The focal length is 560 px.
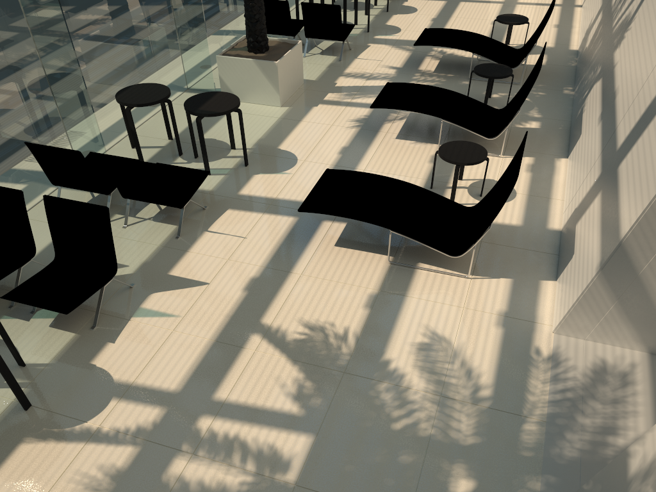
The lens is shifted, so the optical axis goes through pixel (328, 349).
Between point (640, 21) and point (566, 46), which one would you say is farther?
point (566, 46)

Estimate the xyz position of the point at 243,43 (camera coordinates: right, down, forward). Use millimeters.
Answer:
(-1326, -4828, 8791)

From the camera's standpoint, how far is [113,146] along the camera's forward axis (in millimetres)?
7706

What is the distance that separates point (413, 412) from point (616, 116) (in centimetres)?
391

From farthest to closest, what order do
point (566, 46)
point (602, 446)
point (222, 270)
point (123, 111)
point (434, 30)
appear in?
1. point (566, 46)
2. point (434, 30)
3. point (123, 111)
4. point (222, 270)
5. point (602, 446)

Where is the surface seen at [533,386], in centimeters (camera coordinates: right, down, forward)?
(168, 30, 458)

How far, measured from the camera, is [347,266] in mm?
5734

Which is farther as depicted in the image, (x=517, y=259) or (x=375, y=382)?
(x=517, y=259)

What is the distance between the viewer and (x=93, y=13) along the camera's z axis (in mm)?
6836

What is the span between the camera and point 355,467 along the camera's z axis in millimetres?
4062

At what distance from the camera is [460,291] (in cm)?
544

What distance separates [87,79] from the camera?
6.99 meters

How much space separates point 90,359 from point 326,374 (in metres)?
2.07

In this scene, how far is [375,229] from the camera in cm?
621

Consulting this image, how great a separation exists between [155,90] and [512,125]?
16.2ft

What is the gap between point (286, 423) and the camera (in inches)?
171

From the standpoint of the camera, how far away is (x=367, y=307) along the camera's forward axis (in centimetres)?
529

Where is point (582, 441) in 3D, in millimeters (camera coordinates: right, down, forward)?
(1908, 685, 4196)

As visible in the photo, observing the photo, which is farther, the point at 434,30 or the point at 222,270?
the point at 434,30

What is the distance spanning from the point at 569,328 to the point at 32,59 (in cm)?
630

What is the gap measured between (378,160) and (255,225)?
2.10 meters

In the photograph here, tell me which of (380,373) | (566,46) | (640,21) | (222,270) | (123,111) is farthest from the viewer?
(566,46)

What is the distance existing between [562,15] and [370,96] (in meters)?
5.89
